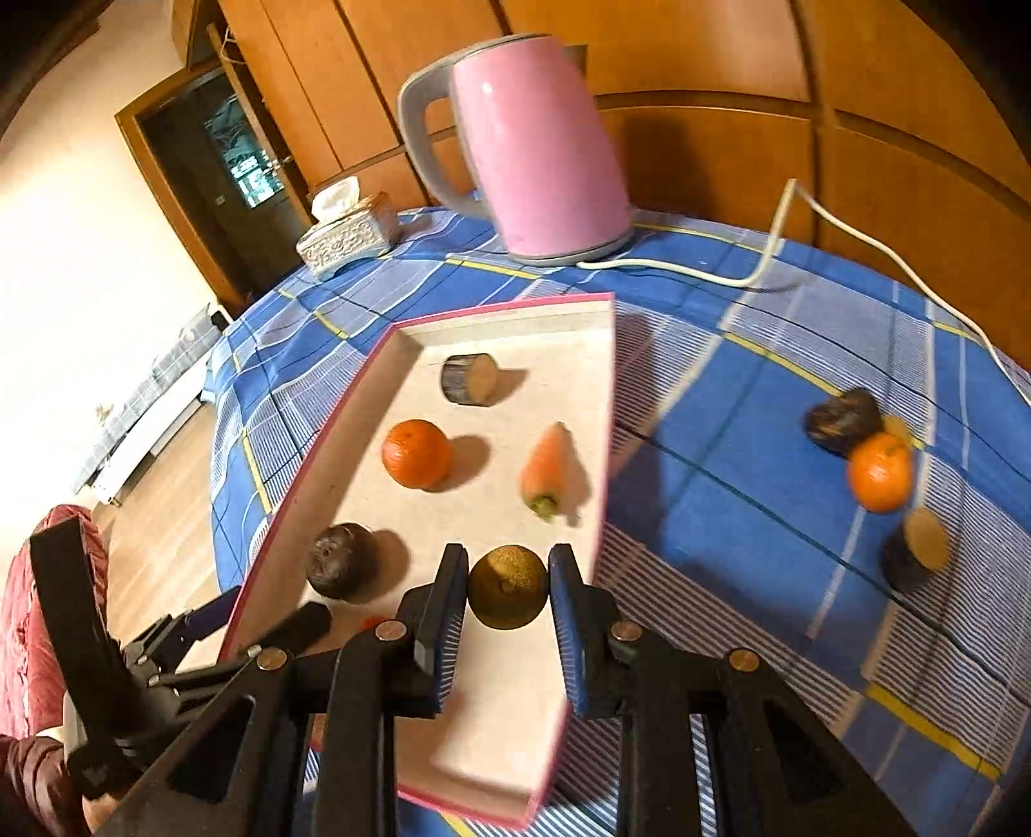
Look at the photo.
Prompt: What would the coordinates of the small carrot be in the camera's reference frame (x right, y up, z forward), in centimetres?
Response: (2.0, -1.1, 18.9)

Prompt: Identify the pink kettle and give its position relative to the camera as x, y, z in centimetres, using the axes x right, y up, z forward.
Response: (2.5, 26.0, 27.1)

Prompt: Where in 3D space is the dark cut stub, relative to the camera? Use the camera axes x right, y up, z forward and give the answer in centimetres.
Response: (-2.3, 4.2, 24.2)

